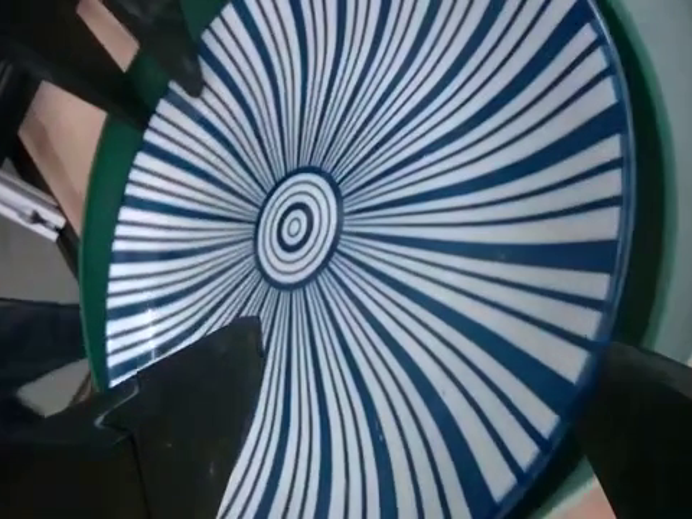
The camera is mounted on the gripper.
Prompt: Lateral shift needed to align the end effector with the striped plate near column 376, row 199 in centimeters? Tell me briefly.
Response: Looks like 1.1 centimetres to the left.

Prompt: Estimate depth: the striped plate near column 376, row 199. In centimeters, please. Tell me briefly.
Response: I'd say 17.0 centimetres.

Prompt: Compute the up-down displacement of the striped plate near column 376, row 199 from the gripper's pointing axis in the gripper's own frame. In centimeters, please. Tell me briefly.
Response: Just 1.5 centimetres up.

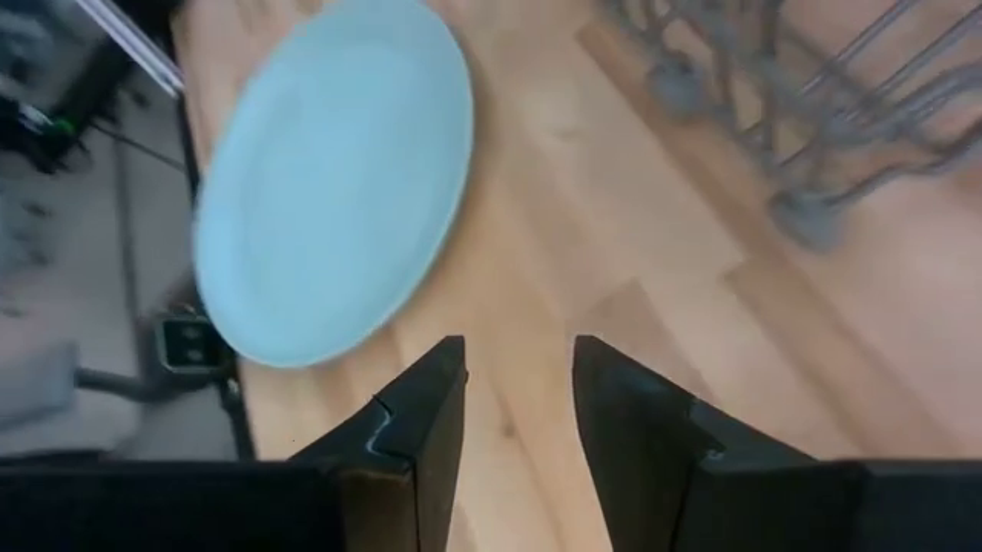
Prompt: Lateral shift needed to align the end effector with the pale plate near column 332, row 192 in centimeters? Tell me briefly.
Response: Looks like 12.2 centimetres to the left.

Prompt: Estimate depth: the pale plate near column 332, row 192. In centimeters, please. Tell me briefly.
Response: I'd say 35.5 centimetres.

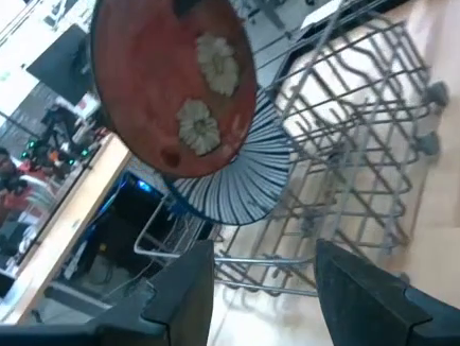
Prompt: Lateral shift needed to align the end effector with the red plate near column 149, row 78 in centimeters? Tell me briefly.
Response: Looks like 8.9 centimetres to the left.

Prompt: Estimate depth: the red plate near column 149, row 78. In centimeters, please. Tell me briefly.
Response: I'd say 31.7 centimetres.

